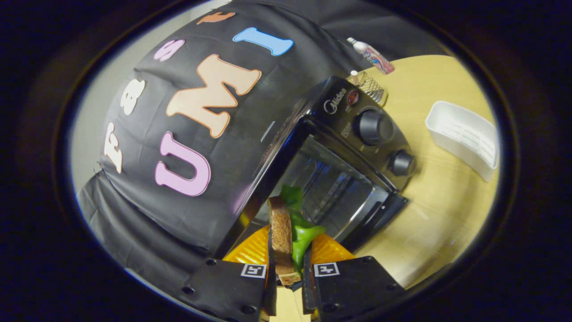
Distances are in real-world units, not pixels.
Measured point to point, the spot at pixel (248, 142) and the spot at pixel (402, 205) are 54.7 cm apart.
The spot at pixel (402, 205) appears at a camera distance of 15.1 cm.
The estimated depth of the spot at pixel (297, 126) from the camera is 10.8 cm.
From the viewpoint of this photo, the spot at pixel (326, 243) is 9.2 cm away.
